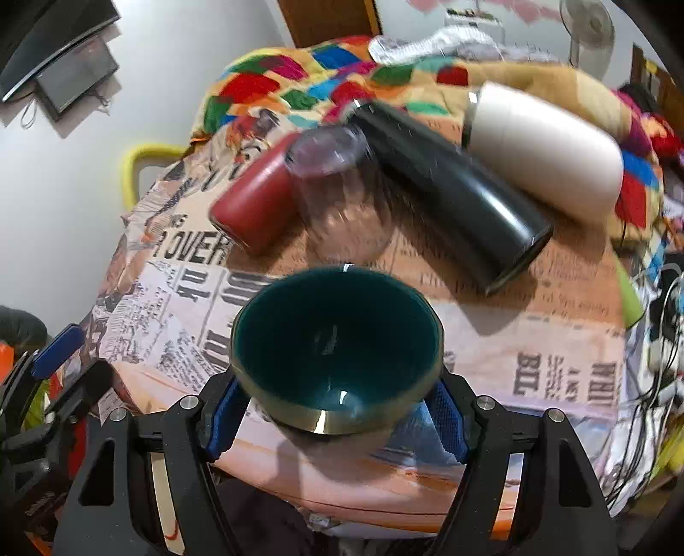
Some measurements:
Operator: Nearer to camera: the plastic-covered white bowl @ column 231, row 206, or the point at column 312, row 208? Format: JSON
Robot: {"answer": null}
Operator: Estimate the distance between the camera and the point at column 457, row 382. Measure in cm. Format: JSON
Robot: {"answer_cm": 8.3}
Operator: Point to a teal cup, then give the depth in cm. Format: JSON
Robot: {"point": [338, 342], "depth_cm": 12.2}
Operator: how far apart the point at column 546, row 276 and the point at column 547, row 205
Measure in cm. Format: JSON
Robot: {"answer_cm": 7.1}
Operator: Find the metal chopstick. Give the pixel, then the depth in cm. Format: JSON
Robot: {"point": null, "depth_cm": null}
